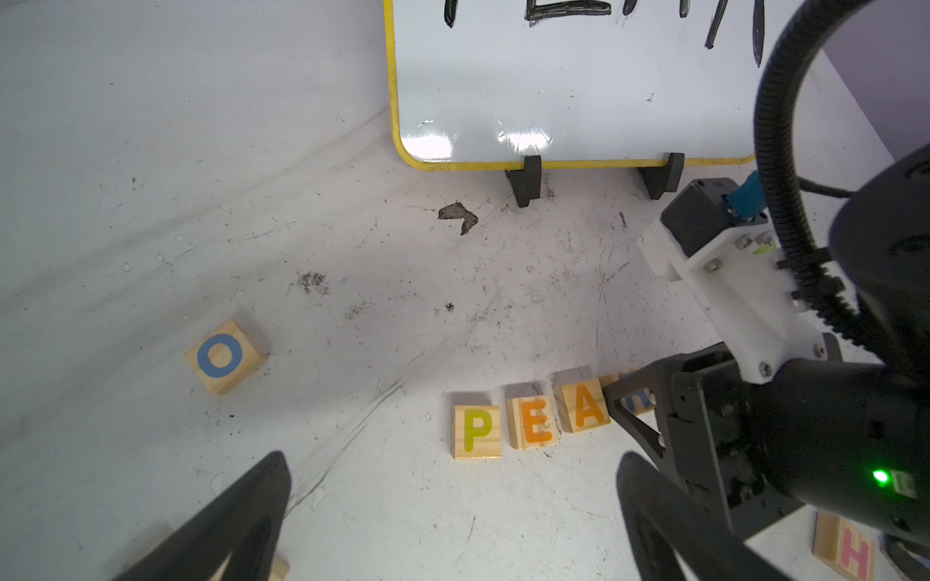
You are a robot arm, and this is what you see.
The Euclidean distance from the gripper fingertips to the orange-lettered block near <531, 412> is 13.5 centimeters.
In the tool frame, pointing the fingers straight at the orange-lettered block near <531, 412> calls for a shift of 4.9 centimeters right and 8.0 centimeters down.
